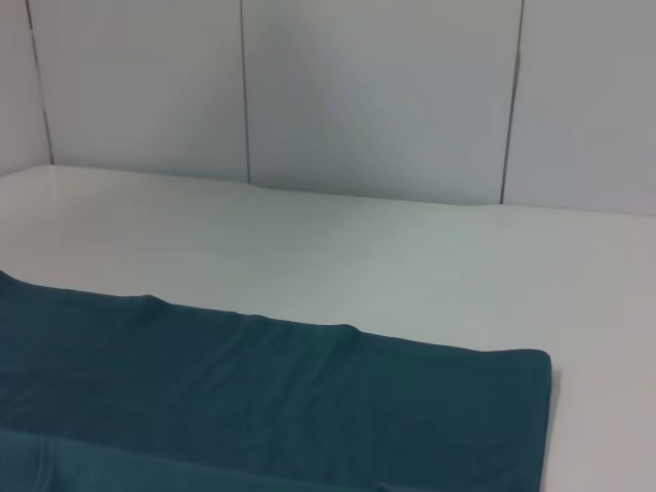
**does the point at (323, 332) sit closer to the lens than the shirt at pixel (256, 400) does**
No

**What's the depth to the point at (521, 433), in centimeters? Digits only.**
40.2

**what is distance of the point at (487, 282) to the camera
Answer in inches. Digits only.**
24.9

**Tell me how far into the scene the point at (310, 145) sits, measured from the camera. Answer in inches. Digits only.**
36.4

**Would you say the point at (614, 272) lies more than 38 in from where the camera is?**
No

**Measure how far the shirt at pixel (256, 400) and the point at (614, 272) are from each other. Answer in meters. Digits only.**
0.427

